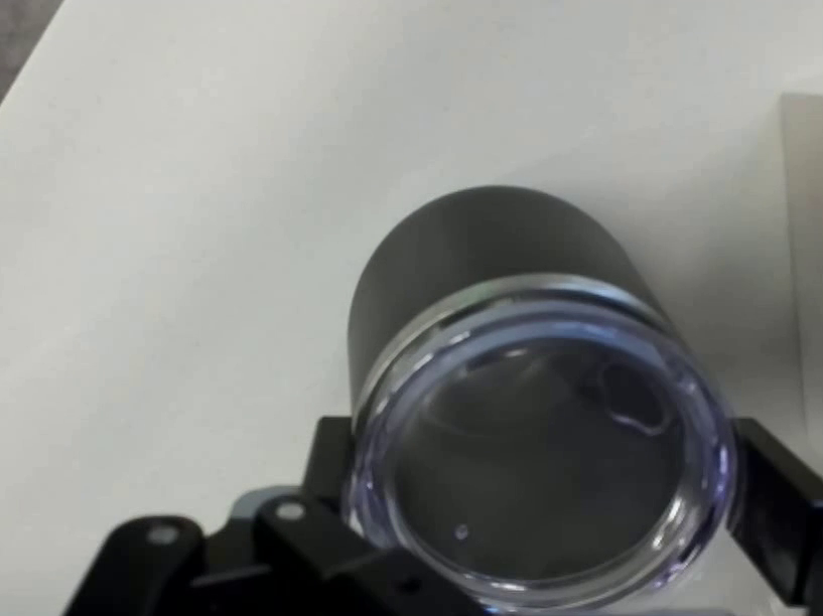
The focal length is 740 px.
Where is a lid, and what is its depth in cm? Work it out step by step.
Location: (545, 474)
Endpoints: (390, 366), (706, 539)
Apparent size = √((706 - 390)² + (539 - 366)²) = 360 px
True size ≈ 7.9 cm
Depth = focal length · true size / apparent size = 740 · 7.9 / 360 = 16.2 cm
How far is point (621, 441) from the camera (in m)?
0.16
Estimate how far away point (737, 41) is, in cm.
22.9
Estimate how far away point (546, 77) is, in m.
0.23
